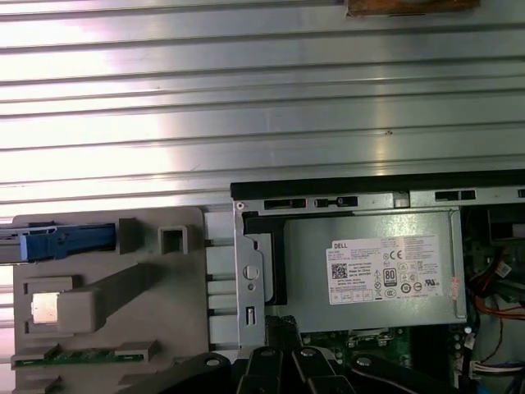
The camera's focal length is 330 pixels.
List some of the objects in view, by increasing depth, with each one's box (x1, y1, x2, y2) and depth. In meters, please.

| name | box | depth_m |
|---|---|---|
| blue plastic part | [20, 224, 116, 262] | 0.235 |
| green RAM module | [13, 348, 144, 368] | 0.344 |

